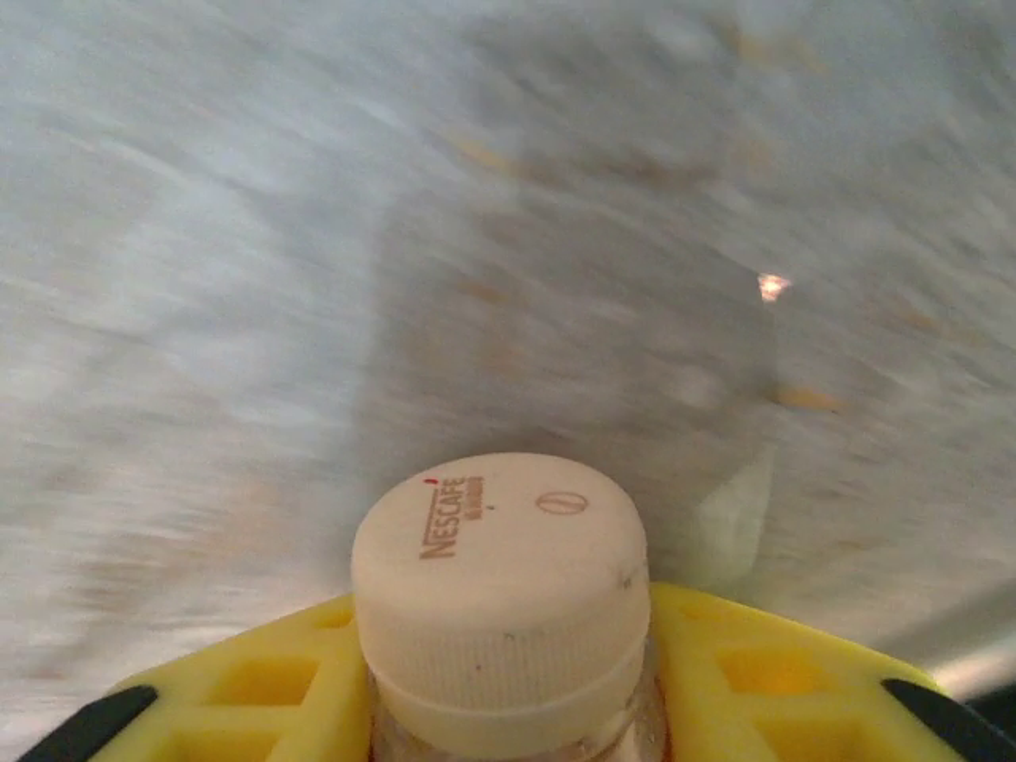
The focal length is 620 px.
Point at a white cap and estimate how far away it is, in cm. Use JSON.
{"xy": [502, 578], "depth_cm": 6.4}
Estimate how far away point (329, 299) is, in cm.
8.0
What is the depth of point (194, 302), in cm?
8.2
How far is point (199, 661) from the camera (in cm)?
6.9
